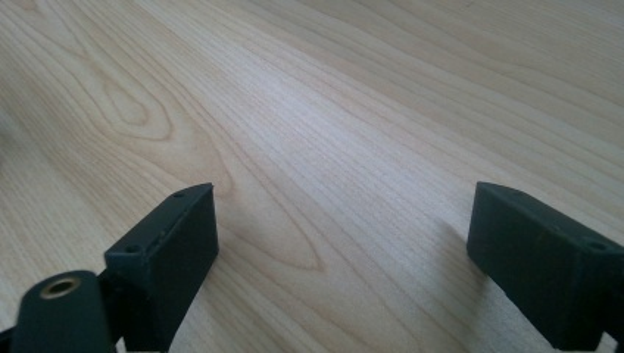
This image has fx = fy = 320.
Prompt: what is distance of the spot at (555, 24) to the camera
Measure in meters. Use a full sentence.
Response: Seen from the camera, the spot at (555, 24) lies at a depth of 0.157 meters.

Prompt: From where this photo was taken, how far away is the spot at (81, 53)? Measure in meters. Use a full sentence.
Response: Relative to the camera, the spot at (81, 53) sits at a depth of 0.149 meters.

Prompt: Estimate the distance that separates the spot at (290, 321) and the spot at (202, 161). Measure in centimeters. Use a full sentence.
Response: As the crow flies, the spot at (290, 321) to the spot at (202, 161) is 6.5 centimeters.

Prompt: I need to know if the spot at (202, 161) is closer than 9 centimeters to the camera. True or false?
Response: false

